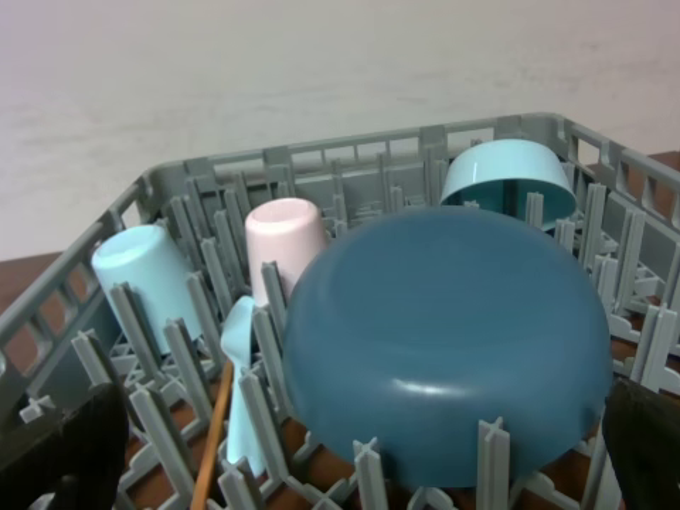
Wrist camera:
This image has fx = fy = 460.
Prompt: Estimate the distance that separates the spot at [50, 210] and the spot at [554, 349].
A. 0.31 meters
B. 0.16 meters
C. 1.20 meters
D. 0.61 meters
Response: D. 0.61 meters

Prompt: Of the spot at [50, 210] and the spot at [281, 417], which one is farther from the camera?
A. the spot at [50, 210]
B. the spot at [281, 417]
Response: A. the spot at [50, 210]

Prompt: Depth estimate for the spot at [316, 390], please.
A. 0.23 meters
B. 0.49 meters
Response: A. 0.23 meters

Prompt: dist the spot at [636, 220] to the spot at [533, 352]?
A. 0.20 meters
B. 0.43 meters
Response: A. 0.20 meters

